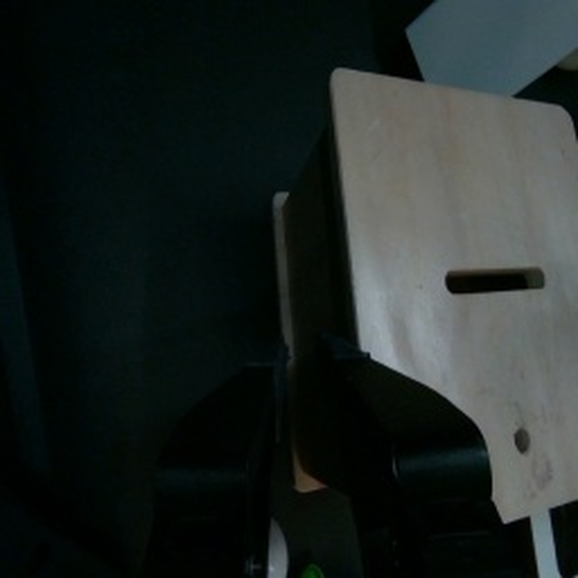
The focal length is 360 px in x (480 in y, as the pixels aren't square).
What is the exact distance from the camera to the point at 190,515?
7.0 centimetres

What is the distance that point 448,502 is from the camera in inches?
2.72

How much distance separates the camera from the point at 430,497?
69 mm

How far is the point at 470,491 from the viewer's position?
6.9 centimetres

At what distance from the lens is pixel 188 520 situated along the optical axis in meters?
0.070

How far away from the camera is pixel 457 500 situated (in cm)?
6.9

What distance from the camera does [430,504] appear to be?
69mm

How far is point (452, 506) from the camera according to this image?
69 mm

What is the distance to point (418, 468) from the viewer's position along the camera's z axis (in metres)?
0.069
